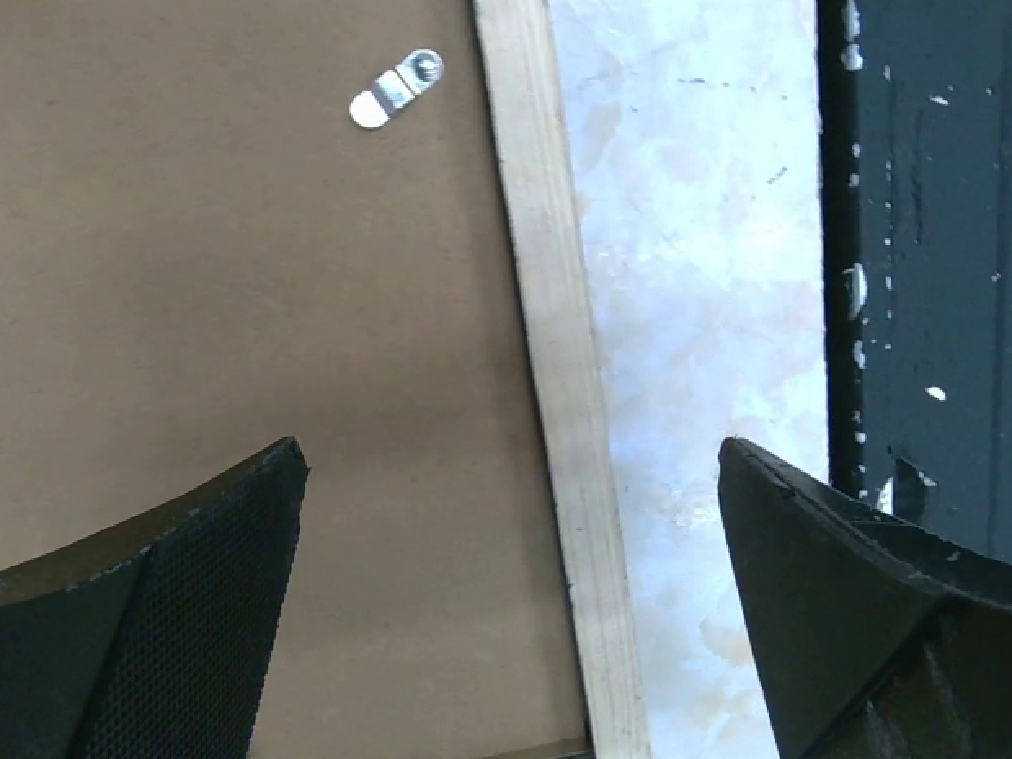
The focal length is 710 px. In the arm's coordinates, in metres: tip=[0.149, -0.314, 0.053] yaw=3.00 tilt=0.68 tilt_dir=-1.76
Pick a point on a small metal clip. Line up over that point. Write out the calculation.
Small metal clip: pixel (412, 77)
Where the gripper would land: (506, 417)
Offset right in the image ≈ -0.022 m
Offset up in the image ≈ 0.082 m
Image right, in the arm's axes = (cos(yaw), sin(yaw)) = (cos(3.00), sin(3.00)) = (-0.990, 0.141)
Image up, in the arm's axes = (-sin(yaw), cos(yaw)) = (-0.141, -0.990)
Move = offset right × image right + offset up × image up = -0.022 × (-0.990, 0.141) + 0.082 × (-0.141, -0.990) = (0.010, -0.084) m
Goal = tip + move = (0.149, -0.314) + (0.010, -0.084) = (0.159, -0.398) m
Distance to move = √(0.010² + (-0.084)²) = 0.085 m
Already lined up (within 0.02 m)? 0.085 ≥ 0.02, so no
